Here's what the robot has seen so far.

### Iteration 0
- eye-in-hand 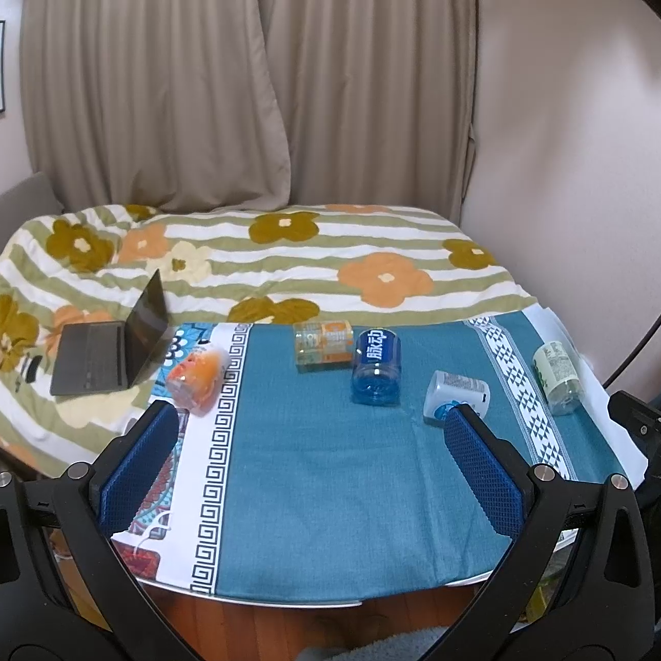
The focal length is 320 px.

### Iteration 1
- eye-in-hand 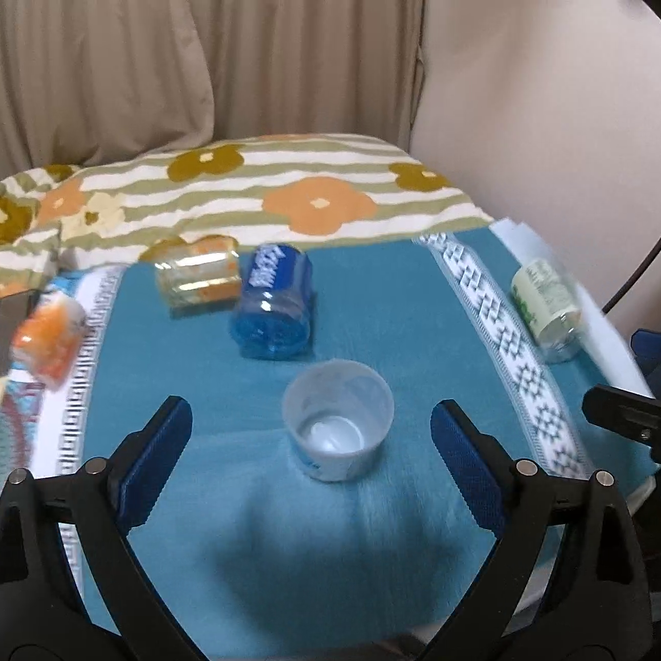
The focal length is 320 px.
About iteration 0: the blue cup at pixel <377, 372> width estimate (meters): 0.060
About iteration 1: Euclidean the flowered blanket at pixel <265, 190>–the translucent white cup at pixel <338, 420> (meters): 0.745
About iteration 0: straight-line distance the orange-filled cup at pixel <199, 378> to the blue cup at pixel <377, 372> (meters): 0.219
